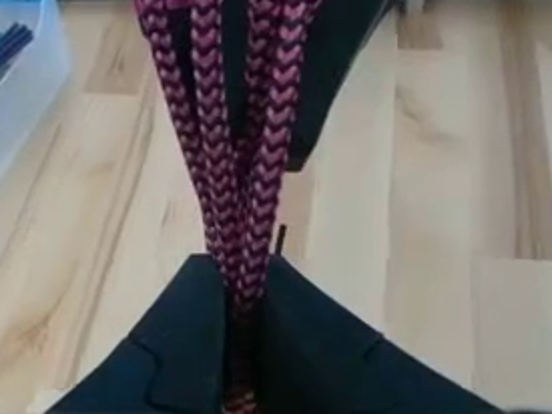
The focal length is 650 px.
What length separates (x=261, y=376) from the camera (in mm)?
91

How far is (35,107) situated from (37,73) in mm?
24

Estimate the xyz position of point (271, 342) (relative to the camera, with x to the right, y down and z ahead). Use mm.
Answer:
(-1, 17, 84)

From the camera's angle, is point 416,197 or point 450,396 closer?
point 450,396

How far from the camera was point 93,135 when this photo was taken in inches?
17.26

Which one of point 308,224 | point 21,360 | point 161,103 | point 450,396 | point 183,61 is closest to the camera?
point 450,396

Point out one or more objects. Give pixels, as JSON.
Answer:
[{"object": "cable", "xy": [221, 49]}, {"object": "bundled strands", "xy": [231, 282]}]

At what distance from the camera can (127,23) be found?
50.2 centimetres

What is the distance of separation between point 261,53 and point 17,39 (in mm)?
388

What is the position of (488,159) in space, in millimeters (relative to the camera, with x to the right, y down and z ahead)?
(122, -28, 403)

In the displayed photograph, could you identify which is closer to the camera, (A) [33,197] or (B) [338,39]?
(B) [338,39]

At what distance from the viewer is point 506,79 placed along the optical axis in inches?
17.26

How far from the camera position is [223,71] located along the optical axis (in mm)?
88

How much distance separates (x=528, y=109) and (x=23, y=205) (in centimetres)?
32.4

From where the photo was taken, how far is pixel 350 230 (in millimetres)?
383

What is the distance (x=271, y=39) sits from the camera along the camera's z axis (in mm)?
84

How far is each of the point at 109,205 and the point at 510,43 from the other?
286 mm

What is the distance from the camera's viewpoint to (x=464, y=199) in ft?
1.278
